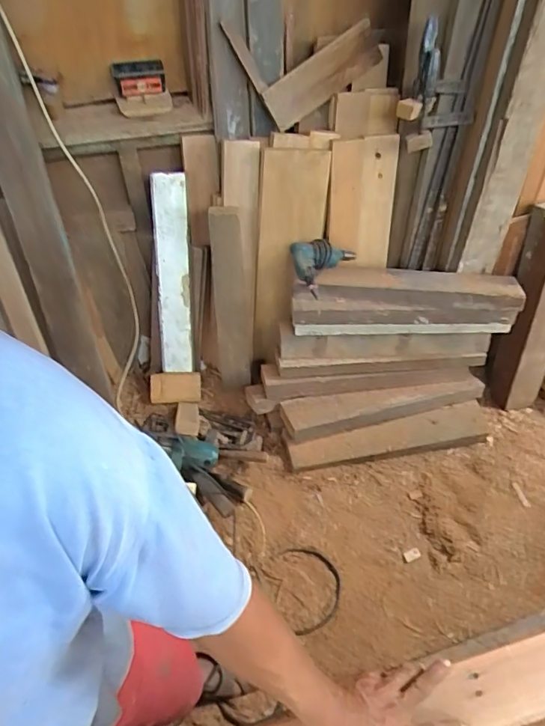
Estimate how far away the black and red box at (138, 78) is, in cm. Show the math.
Edge pixels: (113, 78), (165, 78)
True span ≈ 13.6 cm
Apparent span = 165 - 113 = 52 px
Focal length ≈ 500 px
Depth = focal length * true span / apparent span = 500 * 13.6 / 52 = 130.8 cm
